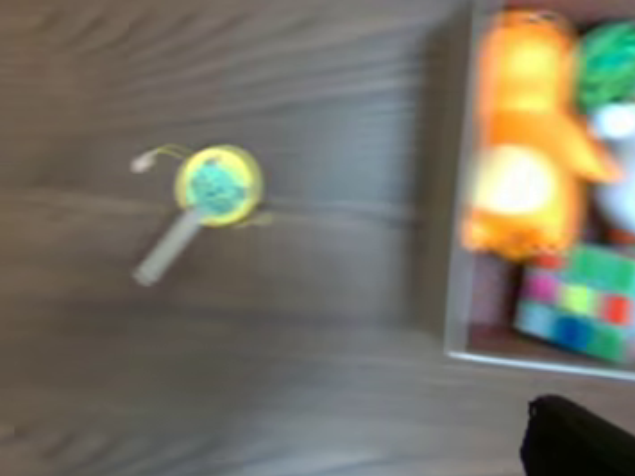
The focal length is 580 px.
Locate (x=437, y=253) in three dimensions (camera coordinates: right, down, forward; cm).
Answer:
(6.8, 0.8, 35.1)

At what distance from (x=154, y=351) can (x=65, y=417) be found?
78 millimetres

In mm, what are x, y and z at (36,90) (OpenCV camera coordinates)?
(-189, -99, 367)

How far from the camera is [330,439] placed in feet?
1.29

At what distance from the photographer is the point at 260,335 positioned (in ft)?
1.26

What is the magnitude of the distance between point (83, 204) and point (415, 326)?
23.4 cm

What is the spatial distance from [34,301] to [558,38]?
35.7cm

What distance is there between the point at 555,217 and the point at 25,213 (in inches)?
12.77

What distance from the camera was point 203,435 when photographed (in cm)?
38.8

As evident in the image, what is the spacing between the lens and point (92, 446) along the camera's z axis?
384 millimetres

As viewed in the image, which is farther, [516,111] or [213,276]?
[213,276]

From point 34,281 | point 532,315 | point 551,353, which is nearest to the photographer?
point 551,353

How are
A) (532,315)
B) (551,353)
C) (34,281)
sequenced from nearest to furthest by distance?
(551,353) → (532,315) → (34,281)

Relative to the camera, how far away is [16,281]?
1.228 ft

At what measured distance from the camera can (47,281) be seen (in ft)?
1.23

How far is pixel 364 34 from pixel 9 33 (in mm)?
238

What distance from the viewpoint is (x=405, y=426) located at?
394 mm

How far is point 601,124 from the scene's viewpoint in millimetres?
345

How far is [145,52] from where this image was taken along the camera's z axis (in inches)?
14.55

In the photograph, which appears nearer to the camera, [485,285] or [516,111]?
[516,111]

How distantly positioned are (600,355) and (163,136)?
11.17 inches

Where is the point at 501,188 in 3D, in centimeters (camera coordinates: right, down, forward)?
(9.5, -2.6, 31.8)

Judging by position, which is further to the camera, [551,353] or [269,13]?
[269,13]
